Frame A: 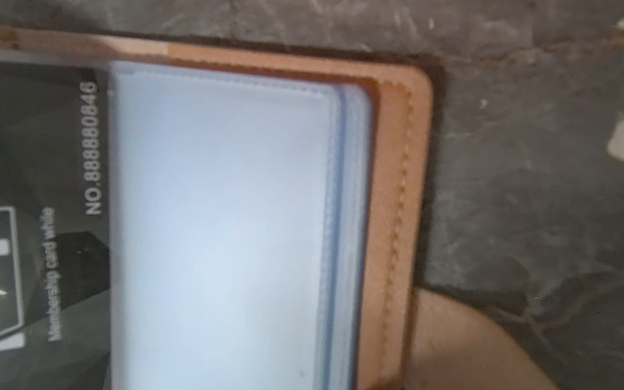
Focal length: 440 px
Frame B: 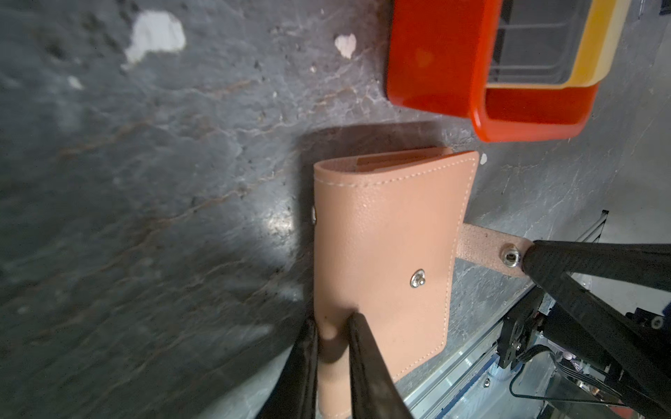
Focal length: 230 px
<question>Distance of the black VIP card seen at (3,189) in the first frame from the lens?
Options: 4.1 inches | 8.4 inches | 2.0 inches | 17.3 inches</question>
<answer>4.1 inches</answer>
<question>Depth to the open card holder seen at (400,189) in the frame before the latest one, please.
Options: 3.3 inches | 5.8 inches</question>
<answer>3.3 inches</answer>
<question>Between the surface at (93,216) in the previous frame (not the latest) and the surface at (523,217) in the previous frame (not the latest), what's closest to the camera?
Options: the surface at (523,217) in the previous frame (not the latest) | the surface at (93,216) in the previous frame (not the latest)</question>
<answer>the surface at (523,217) in the previous frame (not the latest)</answer>
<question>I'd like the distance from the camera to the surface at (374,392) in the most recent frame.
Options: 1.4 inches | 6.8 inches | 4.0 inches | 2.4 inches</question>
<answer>2.4 inches</answer>
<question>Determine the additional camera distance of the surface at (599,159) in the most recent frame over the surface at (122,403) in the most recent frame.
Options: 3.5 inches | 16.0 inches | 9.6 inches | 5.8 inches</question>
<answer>9.6 inches</answer>
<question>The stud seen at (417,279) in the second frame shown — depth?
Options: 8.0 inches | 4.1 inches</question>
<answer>4.1 inches</answer>
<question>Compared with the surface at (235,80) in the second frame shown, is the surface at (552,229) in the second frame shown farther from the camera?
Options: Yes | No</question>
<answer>Yes</answer>
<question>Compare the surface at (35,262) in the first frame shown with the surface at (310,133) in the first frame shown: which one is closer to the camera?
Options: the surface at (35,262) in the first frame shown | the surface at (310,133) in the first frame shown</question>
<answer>the surface at (310,133) in the first frame shown</answer>
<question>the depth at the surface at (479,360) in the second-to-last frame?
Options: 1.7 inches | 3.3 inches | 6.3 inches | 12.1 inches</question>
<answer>3.3 inches</answer>
